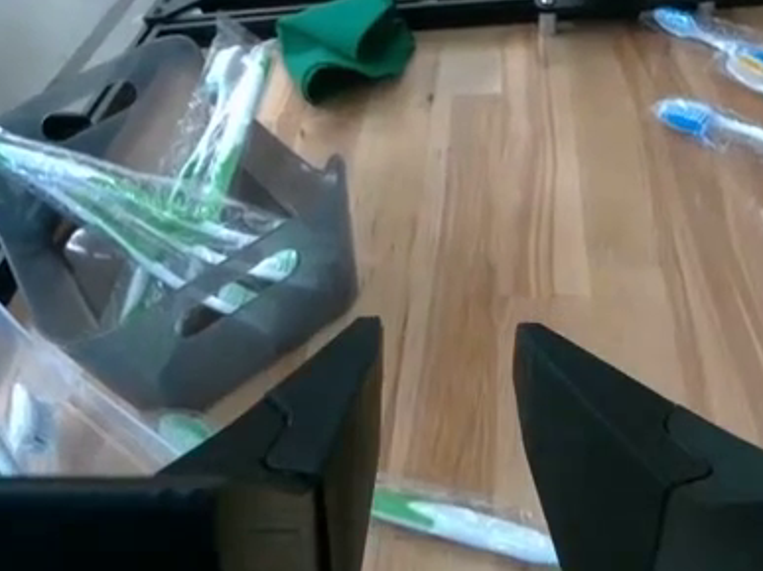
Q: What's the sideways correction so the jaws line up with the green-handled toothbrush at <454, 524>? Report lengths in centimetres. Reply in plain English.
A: For the fingers to line up with the green-handled toothbrush at <454, 524>, the hand should shift 1.2 cm right.
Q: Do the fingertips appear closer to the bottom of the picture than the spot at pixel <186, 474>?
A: No.
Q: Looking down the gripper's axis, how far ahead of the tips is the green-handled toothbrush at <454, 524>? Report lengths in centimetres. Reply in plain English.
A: Looking down the gripper's axis, the fingertips are behind the green-handled toothbrush at <454, 524> by 9.2 cm.
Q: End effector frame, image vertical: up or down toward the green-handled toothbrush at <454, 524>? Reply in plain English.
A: The gripper, to aim squarely at the green-handled toothbrush at <454, 524>, must move in the image down.
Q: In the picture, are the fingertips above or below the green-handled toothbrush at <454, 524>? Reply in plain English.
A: The fingertips appear above the green-handled toothbrush at <454, 524> in the picture.
